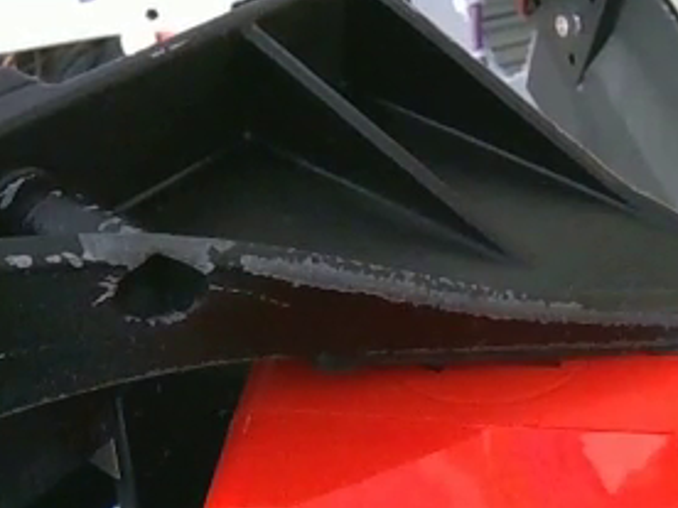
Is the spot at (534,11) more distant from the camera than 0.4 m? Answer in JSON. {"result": true}
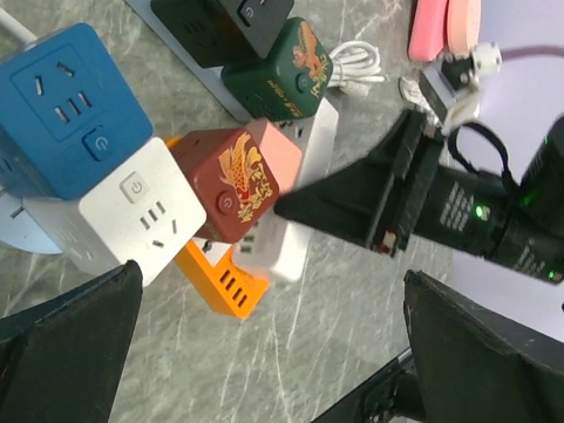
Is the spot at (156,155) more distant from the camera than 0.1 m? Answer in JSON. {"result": true}
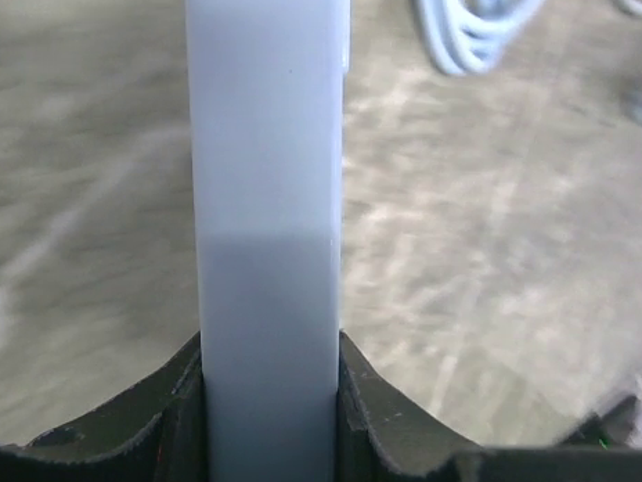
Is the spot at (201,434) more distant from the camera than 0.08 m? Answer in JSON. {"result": true}
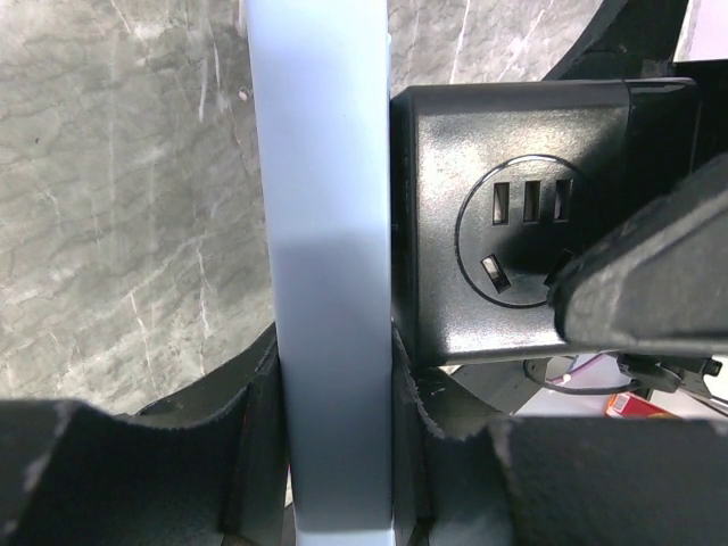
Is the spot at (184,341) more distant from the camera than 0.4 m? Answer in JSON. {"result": false}
